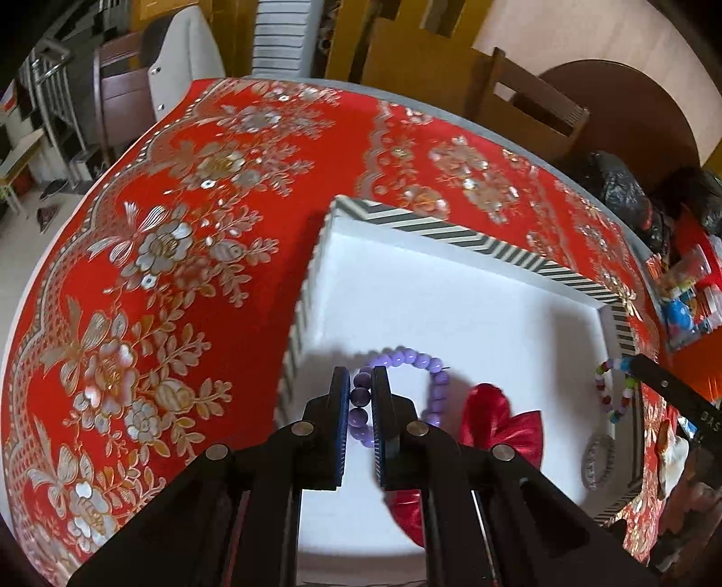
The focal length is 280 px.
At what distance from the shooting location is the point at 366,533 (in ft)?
0.37

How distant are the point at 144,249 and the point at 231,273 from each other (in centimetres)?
8.2

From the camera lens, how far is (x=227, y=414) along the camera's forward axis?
0.429 ft

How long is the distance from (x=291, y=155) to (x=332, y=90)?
0.594ft

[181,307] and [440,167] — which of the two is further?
[440,167]

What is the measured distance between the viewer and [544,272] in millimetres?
206

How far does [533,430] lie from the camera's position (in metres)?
0.14

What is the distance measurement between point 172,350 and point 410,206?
21.9 cm

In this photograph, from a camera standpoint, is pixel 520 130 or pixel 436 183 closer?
pixel 436 183

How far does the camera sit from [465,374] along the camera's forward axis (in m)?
0.17

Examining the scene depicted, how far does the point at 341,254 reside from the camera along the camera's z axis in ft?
0.62

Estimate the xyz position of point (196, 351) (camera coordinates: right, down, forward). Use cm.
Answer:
(-9.7, 2.8, 14.1)

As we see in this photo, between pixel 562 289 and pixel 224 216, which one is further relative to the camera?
pixel 562 289

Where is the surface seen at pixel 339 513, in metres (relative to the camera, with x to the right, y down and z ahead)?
(-0.012, 0.112, 0.117)

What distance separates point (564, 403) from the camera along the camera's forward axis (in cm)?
17.6

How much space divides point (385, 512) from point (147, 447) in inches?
5.51

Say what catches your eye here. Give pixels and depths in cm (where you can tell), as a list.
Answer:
- red bow (496, 419): 13.3 cm
- red floral cloth (157, 271): 15.6 cm
- pale silvery bracelet (595, 456)
- purple bead bracelet (415, 361)

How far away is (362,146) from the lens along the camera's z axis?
268 mm
